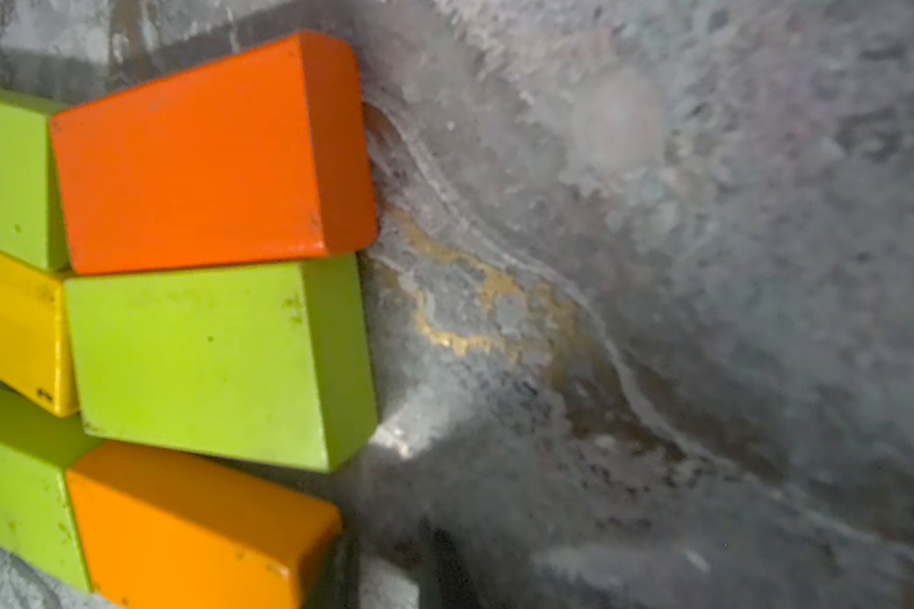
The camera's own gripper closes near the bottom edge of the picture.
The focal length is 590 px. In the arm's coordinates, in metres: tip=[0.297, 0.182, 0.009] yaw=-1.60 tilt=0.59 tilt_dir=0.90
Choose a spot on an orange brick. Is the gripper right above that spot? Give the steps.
Orange brick: at (197, 557)
Going straight down, the gripper lands at: (406, 558)
Offset right in the picture: about -0.029 m
Offset up in the picture: about 0.000 m
Picture right, in the arm's axes = (cos(yaw), sin(yaw)) = (cos(-1.60), sin(-1.60)) = (-0.029, -1.000)
Picture up, in the arm's axes = (-sin(yaw), cos(yaw)) = (1.000, -0.029)
Move = offset right * picture right + offset up * picture up = -0.029 * (-0.029, -1.000) + 0.000 * (1.000, -0.029) = (0.001, 0.029) m
Target = tip + move = (0.297, 0.182) + (0.001, 0.029) = (0.298, 0.211) m
Length of the move = sqrt(0.001^2 + 0.029^2) = 0.029 m
Lined up (within 0.02 m)? 0.029 >= 0.02, so no
